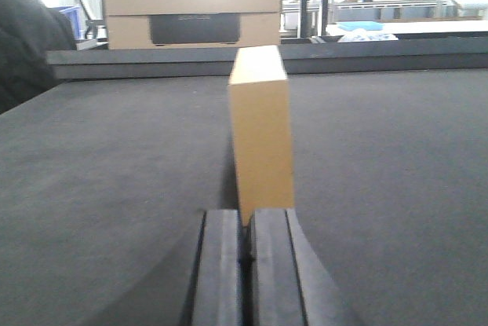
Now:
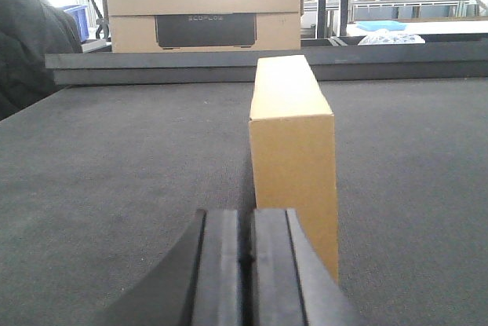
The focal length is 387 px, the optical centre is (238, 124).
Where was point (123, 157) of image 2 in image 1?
[124, 135]
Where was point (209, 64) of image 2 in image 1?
[198, 59]
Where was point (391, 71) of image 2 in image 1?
[361, 64]
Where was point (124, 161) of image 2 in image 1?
[125, 138]
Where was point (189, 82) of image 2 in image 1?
[179, 75]
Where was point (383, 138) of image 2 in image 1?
[346, 118]
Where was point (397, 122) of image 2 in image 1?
[361, 106]
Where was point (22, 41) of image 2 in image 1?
[24, 39]
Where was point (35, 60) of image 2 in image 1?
[36, 58]
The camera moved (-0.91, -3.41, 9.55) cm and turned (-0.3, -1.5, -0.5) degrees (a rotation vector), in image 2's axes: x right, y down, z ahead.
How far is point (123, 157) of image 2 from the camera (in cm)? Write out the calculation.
Match in image 1: (124, 135)
Lens distortion: small
Corrected for the turn = (124, 135) rotated by (0.3, 1.5, 0.5) degrees = (135, 132)
Parallax in y = 132 - 157 = -25 px
Pixels from centre = 132 - 124 = 8 px
Depth = (focal length · move down - pixels from centre · move ahead) / parallax = (387 · (-3.41) - 8 · 9.55) / (-25) = (-1319.67 - 76.4) / (-25) = -1396.07 / (-25) = 55.8 cm
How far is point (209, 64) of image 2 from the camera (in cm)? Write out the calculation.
Match in image 1: (198, 59)
Lens distortion: small
Corrected for the turn = (198, 59) rotated by (0.3, 1.5, 0.5) degrees = (209, 57)
Parallax in y = 57 - 64 = -7 px, too small to triangulate
Depth ≈ 94.3 cm
